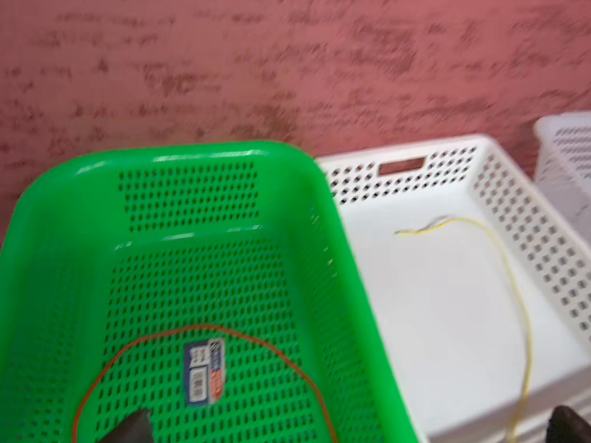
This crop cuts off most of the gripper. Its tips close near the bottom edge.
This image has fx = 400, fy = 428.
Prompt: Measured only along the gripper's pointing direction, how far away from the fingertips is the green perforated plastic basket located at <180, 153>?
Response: Around 31.2 centimeters to go.

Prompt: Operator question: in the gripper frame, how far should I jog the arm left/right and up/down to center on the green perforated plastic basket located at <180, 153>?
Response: It's 16.8 centimeters left and 4.9 centimeters down in the gripper's frame.

